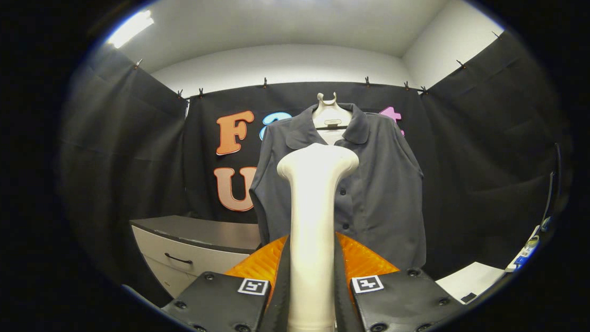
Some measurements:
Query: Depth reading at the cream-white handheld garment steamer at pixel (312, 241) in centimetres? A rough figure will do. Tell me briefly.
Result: It's about 11 centimeters away.
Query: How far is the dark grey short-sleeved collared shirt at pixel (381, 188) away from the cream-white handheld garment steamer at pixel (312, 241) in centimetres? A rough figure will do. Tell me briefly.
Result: 37 centimeters or so.
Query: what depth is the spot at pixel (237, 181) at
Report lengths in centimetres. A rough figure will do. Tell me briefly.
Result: 111 centimeters from the camera.
